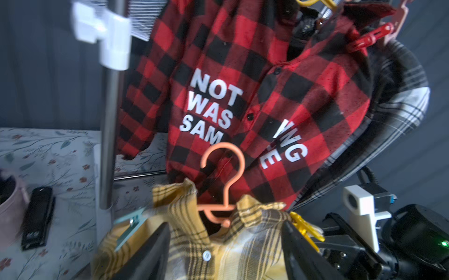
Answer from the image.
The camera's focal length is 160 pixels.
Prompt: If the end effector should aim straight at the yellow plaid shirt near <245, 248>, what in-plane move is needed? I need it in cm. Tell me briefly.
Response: Adjust 3.0 cm to the right and 14.4 cm down.

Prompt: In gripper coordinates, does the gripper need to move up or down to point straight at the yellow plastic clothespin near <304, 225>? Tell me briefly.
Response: It's down in the gripper's frame.

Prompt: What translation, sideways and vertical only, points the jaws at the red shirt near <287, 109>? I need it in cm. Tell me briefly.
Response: It needs 10.2 cm to the right and 1.5 cm up.

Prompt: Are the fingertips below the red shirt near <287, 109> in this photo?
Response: Yes.

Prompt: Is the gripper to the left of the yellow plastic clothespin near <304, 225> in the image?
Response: Yes

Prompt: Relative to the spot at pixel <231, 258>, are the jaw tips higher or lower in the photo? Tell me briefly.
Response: In the photo, the jaw tips appear higher than the spot at pixel <231, 258>.

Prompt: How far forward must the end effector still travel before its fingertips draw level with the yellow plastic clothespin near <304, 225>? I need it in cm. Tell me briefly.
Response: Approx. 8.7 cm.

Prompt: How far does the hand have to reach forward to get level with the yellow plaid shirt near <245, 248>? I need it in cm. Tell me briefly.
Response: I'd say 7.3 cm.

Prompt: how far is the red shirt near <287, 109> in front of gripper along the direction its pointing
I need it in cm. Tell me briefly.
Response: Approx. 18.5 cm.

